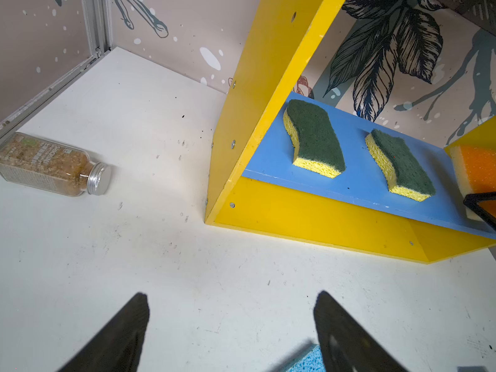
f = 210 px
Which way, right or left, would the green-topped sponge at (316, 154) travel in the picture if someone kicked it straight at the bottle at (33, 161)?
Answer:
left
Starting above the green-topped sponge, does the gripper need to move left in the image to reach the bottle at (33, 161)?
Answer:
yes
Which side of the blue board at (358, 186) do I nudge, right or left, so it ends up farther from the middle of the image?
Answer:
left
